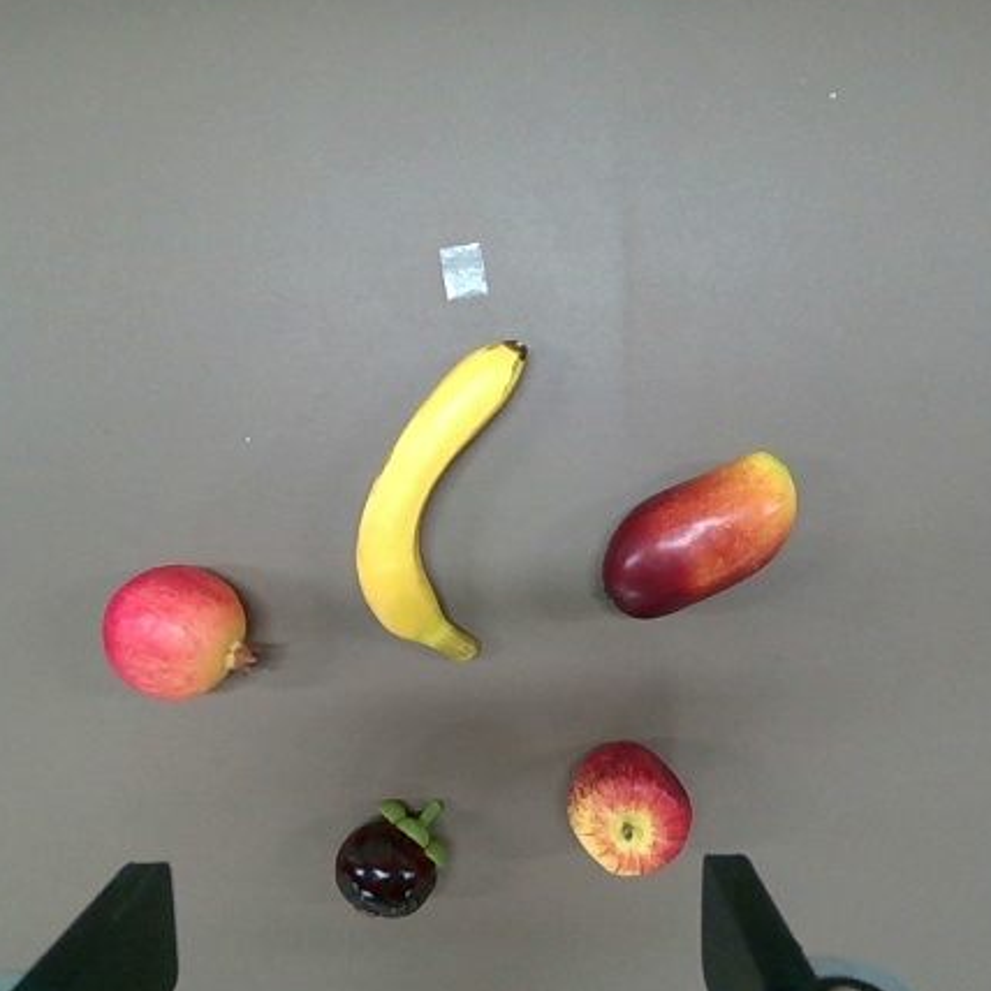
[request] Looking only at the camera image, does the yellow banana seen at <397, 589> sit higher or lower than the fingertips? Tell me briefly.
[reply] The yellow banana seen at <397, 589> is higher in the camera image.
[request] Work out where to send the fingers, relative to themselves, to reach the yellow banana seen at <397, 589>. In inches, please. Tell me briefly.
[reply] 2.0in to the left, 0.1in up and 14.2in forward from the fingertips.
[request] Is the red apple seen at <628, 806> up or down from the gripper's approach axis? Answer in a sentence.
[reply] In the gripper's own frame, pointing straight at the red apple seen at <628, 806> requires the gripper to move down.
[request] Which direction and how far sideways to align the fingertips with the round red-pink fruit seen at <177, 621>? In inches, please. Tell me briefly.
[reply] Roughly 6.7in to the left.
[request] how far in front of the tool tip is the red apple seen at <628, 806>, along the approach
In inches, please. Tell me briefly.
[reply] Still 13.0in.
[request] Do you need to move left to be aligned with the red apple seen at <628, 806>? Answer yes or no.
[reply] No.
